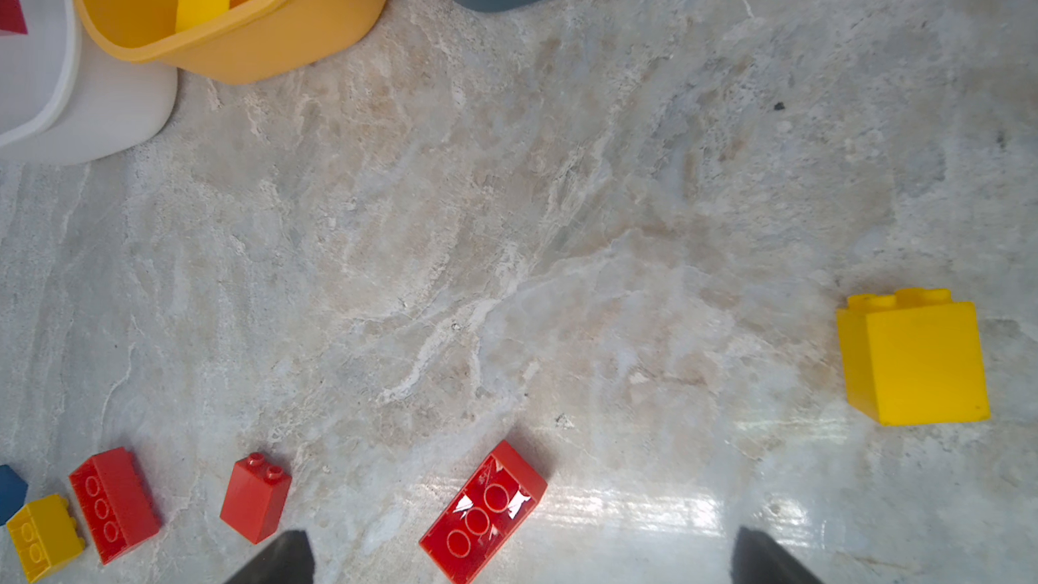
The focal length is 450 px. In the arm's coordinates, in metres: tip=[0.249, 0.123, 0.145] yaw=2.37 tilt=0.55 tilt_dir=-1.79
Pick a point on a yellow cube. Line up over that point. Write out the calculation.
Yellow cube: pixel (48, 543)
Spot straight below the gripper: (601, 407)
Error right in the image ≈ -0.399 m
Error up in the image ≈ -0.115 m
Image right, in the arm's axes = (cos(yaw), sin(yaw)) = (cos(2.37), sin(2.37)) = (-0.717, 0.697)
Image up, in the arm's axes = (-sin(yaw), cos(yaw)) = (-0.697, -0.717)
Move = error right · image right + error up · image up = -0.399 · (-0.717, 0.697) + (-0.115) · (-0.697, -0.717) = (0.366, -0.196) m
New position = tip + move = (0.249, 0.123) + (0.366, -0.196) = (0.615, -0.073) m
Distance to move = √(0.366² + (-0.196)²) = 0.415 m
Already lined up (within 0.02 m)? 0.415 ≥ 0.02, so no
